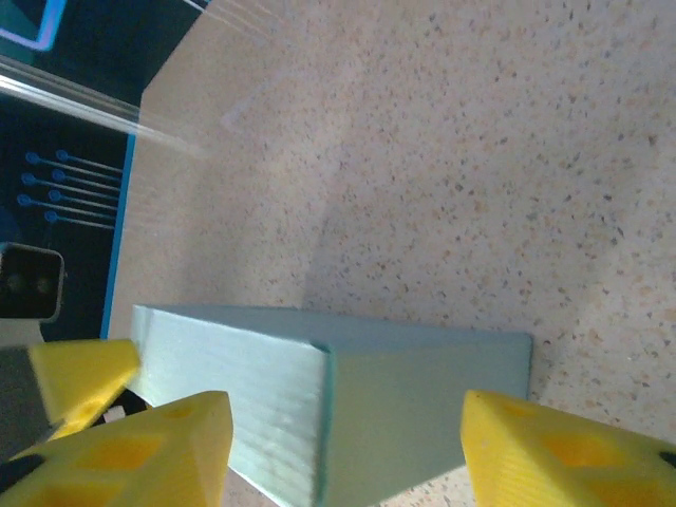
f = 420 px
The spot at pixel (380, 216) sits 236 millimeters from the camera.
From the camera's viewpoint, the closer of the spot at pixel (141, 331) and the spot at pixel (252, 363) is the spot at pixel (252, 363).
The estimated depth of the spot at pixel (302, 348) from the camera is 108 millimeters.
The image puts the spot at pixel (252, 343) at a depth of 124 millimeters.
